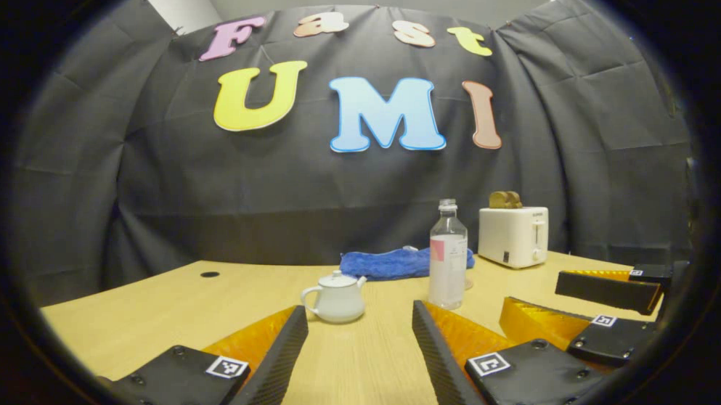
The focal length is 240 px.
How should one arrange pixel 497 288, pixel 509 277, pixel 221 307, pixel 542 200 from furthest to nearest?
1. pixel 542 200
2. pixel 509 277
3. pixel 497 288
4. pixel 221 307

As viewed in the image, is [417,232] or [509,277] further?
[417,232]

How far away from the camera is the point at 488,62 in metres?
0.760

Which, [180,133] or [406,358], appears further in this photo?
[180,133]

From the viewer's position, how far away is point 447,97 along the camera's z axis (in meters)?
0.724

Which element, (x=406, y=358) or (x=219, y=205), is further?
(x=219, y=205)

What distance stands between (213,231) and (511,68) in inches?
57.73

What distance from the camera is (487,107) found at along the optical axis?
2.415ft

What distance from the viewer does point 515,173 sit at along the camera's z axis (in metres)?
0.736

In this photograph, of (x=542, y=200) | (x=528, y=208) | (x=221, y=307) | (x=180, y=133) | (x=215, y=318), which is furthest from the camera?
(x=542, y=200)

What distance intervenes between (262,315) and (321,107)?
68.2 centimetres

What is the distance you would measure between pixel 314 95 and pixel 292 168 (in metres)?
0.297

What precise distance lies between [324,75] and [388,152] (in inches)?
15.63

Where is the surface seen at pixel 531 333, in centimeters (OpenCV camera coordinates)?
(9.2, 7.9, 7.9)

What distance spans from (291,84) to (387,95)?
333mm

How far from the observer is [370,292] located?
451 millimetres

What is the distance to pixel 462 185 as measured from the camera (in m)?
0.714

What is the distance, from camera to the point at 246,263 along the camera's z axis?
26.06 inches

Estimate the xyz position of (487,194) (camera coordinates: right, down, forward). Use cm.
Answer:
(44.2, -3.5, 72.1)

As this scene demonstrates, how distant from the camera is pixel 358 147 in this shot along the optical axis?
2.268ft

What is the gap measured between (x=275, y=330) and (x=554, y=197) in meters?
1.088

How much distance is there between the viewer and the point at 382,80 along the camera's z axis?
2.353ft

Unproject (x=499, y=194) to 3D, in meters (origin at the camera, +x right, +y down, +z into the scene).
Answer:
(0.387, -0.028, 0.566)
